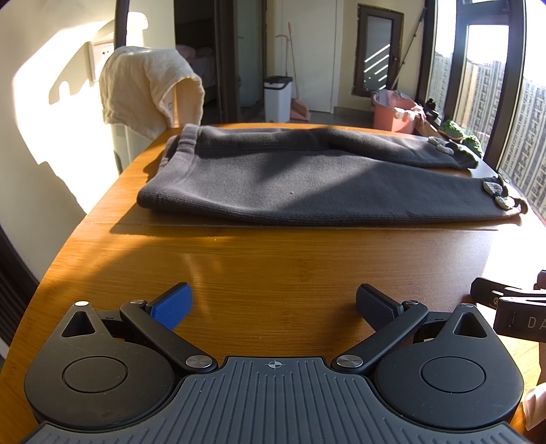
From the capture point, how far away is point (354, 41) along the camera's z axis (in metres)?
1.737

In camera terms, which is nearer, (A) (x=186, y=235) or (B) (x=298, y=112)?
(A) (x=186, y=235)

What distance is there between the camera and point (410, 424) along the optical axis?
1.39 inches

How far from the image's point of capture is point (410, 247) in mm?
179

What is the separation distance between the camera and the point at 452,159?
0.990ft

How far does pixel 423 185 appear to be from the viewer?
242mm

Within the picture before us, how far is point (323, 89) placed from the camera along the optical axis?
2.073 meters

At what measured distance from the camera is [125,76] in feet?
0.975

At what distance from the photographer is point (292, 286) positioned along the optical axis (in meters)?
0.154

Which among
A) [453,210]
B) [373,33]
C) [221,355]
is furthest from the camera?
[373,33]

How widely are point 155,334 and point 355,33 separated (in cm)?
249.3

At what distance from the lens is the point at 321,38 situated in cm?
174.9

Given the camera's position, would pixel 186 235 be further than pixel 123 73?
No

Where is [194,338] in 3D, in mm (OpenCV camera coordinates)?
(-43, 60, 125)

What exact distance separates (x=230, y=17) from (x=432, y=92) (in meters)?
1.761

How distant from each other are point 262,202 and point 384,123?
1864mm

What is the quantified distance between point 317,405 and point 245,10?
7.312 feet

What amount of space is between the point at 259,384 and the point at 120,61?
45.3cm

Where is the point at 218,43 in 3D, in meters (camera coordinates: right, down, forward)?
(-0.338, -1.110, 1.213)

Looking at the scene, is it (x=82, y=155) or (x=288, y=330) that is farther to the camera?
(x=82, y=155)

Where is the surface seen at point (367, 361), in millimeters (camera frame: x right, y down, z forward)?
(26, 37, 60)

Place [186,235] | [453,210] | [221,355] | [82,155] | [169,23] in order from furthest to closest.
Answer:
[169,23], [82,155], [453,210], [186,235], [221,355]

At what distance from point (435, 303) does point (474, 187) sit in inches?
8.10
